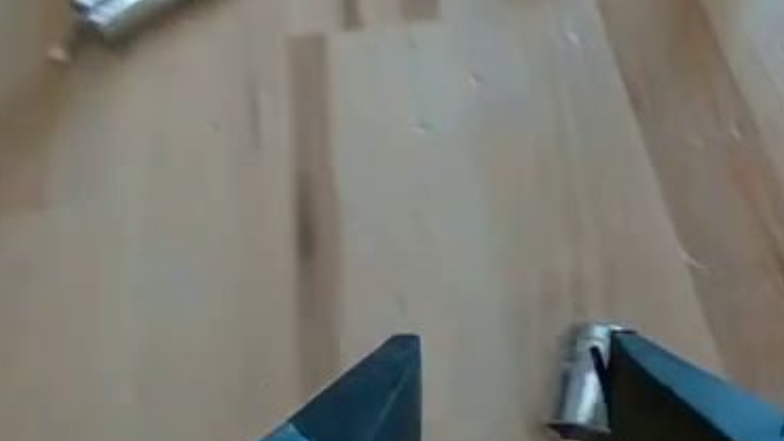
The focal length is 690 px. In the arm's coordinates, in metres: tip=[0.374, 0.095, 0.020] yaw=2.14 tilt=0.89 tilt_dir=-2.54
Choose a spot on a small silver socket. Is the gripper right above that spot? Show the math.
Small silver socket: at (582, 387)
Going straight down, the gripper lands at: (513, 421)
Error right in the picture ~ 0.014 m
Error up in the picture ~ 0.007 m
Picture right, in the arm's axes = (cos(yaw), sin(yaw)) = (cos(2.14), sin(2.14)) = (-0.539, 0.842)
Picture up, in the arm's axes = (-sin(yaw), cos(yaw)) = (-0.842, -0.539)
Move = error right * picture right + error up * picture up = 0.014 * (-0.539, 0.842) + 0.007 * (-0.842, -0.539) = (-0.013, 0.008) m
Goal = tip + move = (0.374, 0.095) + (-0.013, 0.008) = (0.361, 0.103) m
Distance to move = sqrt((-0.013)**2 + 0.008**2) = 0.015 m
Lined up (within 0.02 m)? 0.015 < 0.02, so yes
